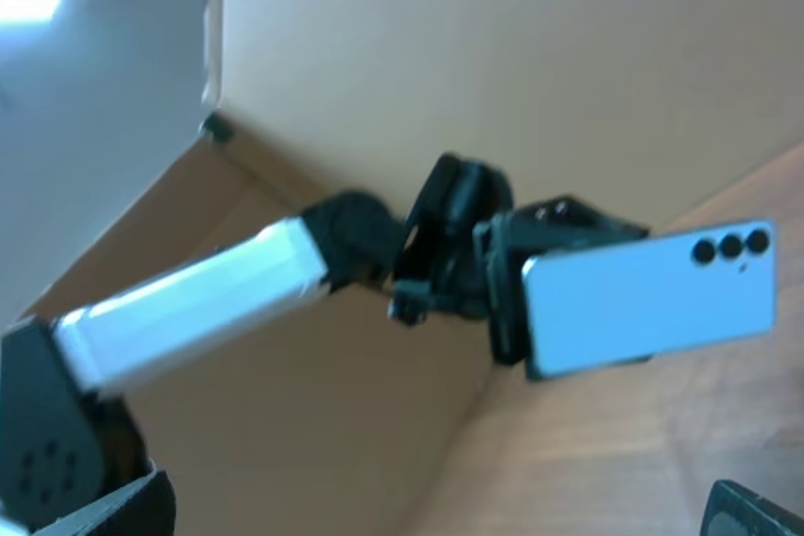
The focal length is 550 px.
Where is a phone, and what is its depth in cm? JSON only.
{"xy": [638, 298], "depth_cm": 30.5}
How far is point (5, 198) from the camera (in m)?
1.998
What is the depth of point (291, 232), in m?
0.402
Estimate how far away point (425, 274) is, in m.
0.427
